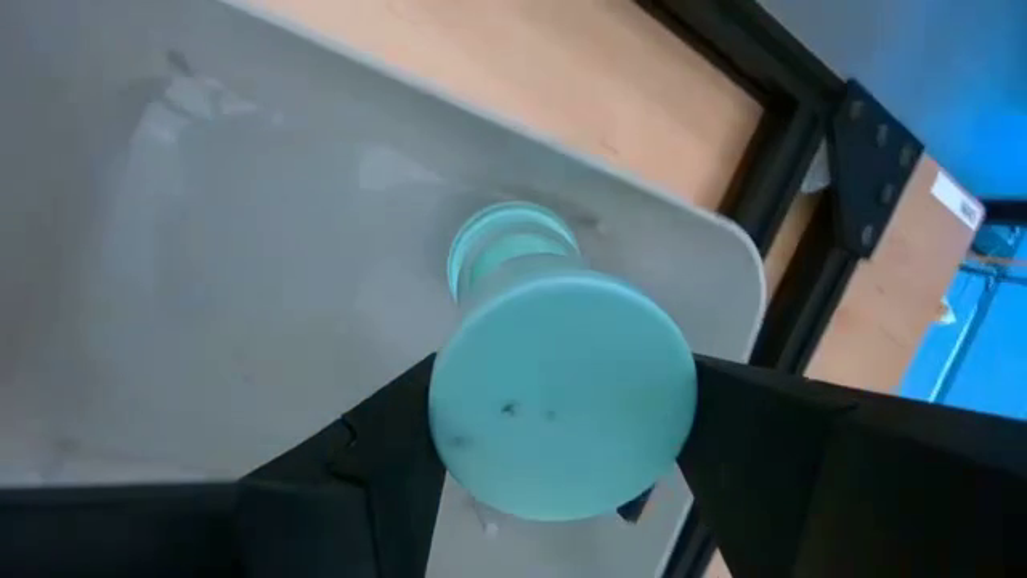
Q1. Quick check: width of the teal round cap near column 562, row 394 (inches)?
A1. 1.7 in

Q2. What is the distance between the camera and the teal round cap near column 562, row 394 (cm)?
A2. 8.3 cm

